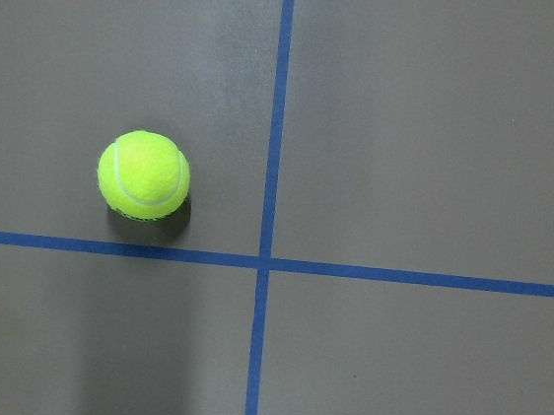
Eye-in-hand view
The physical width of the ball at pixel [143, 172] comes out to 6.6cm.
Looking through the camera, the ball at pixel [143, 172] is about 32.1cm away.
